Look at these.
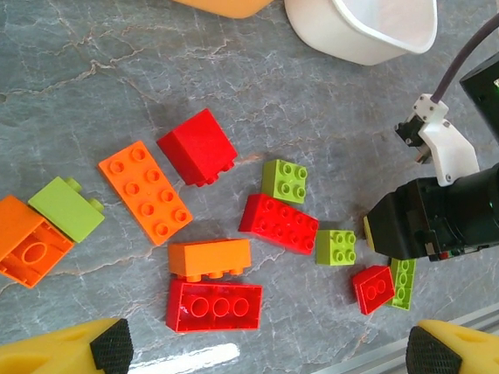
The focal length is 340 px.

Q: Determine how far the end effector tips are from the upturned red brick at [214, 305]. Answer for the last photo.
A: Roughly 15.1 centimeters.
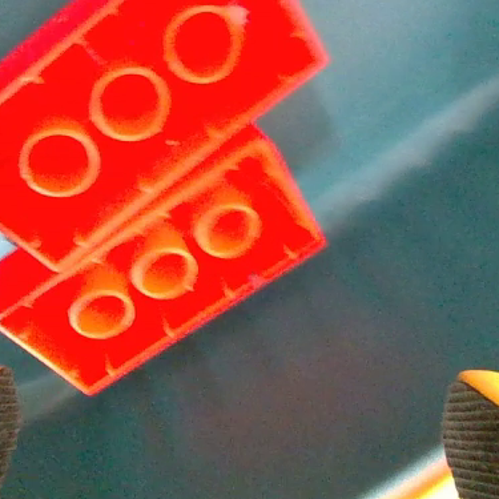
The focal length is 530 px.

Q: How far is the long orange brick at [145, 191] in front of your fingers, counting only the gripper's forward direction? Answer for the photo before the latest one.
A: Roughly 13.4 centimeters.
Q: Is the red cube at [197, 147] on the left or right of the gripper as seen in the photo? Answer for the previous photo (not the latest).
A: Left.
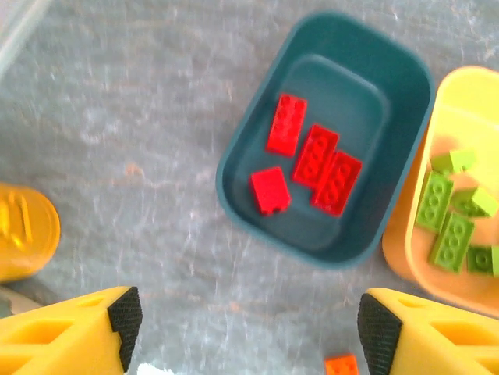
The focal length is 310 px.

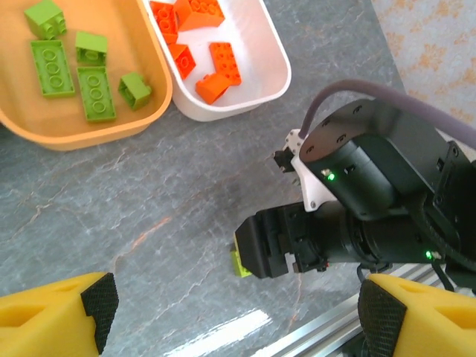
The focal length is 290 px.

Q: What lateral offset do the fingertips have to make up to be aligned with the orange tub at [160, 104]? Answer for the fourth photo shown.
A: Left 8.8 centimeters.
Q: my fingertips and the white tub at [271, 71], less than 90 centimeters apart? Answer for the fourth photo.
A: Yep.
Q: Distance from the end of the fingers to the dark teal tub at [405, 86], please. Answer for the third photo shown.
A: Roughly 34.2 centimeters.
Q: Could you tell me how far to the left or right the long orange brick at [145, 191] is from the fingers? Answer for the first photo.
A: Left 8.1 centimeters.
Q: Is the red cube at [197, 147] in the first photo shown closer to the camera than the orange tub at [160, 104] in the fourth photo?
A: Yep.
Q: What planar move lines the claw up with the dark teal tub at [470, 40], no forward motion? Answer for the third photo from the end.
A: Right 6.0 centimeters, up 5.1 centimeters.
